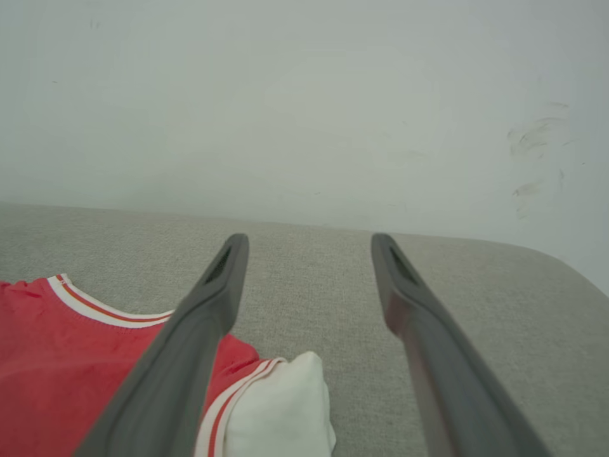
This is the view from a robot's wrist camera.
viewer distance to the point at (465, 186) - 54.1 cm
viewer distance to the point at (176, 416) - 6.1 cm
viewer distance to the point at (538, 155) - 50.2 cm
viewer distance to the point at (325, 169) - 55.5 cm
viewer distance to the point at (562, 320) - 28.0 cm
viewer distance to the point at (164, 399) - 6.1 cm
